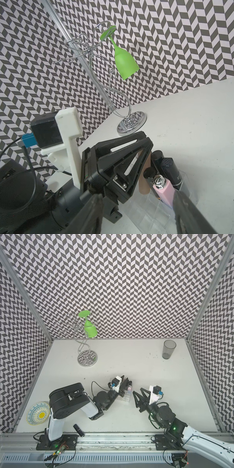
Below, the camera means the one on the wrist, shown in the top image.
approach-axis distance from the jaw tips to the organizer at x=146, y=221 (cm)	7.7
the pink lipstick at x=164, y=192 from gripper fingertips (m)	0.101
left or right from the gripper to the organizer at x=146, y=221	right
